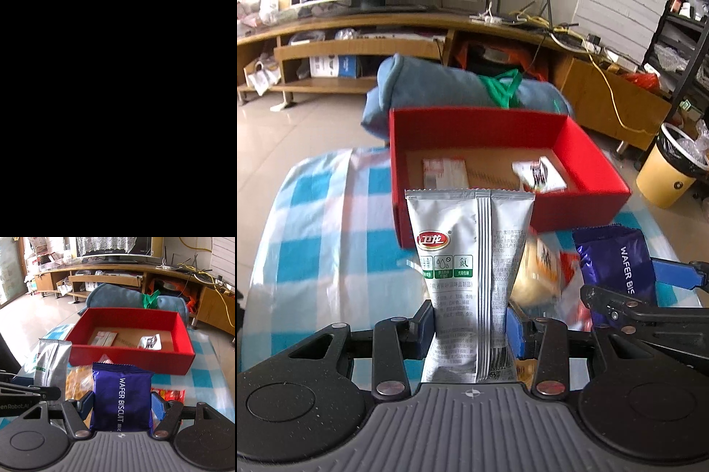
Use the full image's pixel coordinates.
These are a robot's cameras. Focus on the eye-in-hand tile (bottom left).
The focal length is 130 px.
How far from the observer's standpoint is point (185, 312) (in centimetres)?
39.9

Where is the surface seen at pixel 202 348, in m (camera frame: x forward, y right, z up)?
(0.336, 0.247, 0.019)

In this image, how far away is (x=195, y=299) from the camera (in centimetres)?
77.1

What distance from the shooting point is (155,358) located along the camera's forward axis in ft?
0.844

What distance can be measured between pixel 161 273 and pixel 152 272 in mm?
66

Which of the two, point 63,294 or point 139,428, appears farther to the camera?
point 63,294

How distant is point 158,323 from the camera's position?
1.274 ft

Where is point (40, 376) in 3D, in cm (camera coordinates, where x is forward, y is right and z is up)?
(16.8, -10.9, -2.9)

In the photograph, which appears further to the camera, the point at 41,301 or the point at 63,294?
the point at 41,301

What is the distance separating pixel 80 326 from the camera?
348mm

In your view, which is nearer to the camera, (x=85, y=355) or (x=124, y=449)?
(x=124, y=449)

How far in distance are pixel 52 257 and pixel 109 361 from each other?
173.9 cm

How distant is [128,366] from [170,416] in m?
0.085

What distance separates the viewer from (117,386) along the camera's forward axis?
0.134 m

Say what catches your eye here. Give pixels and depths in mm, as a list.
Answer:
- purple wafer biscuit pack (122,396): 130 mm
- red box (131,360): 270 mm

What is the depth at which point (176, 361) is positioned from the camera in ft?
0.828

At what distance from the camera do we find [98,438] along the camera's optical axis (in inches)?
2.00

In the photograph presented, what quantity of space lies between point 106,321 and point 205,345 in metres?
0.313
